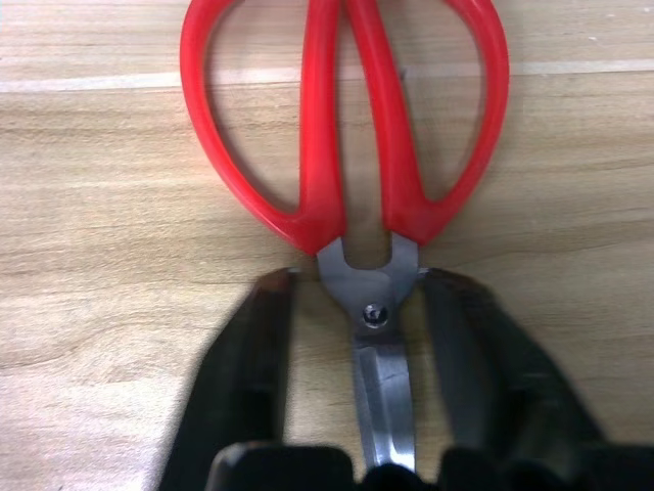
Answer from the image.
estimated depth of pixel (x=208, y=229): 11 centimeters
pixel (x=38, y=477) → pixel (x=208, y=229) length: 8 centimeters
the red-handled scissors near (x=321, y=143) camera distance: 11 centimeters
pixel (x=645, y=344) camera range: 11 centimeters
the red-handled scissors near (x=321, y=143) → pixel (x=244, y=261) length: 4 centimeters
